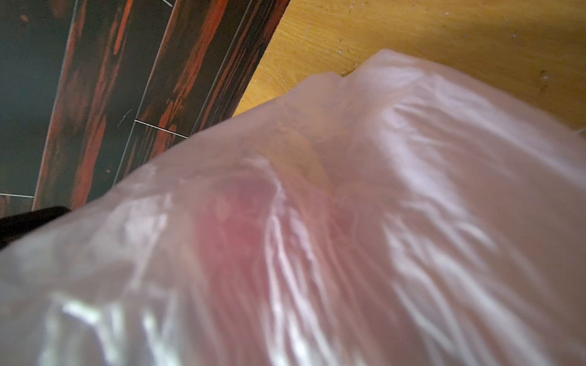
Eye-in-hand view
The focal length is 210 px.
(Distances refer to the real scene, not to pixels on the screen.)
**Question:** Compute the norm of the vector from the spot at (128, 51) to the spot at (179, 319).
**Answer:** Best guess: 494mm.

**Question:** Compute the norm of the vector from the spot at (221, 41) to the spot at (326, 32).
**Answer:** Best guess: 261mm.

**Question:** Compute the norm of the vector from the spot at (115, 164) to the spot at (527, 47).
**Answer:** Best guess: 692mm.

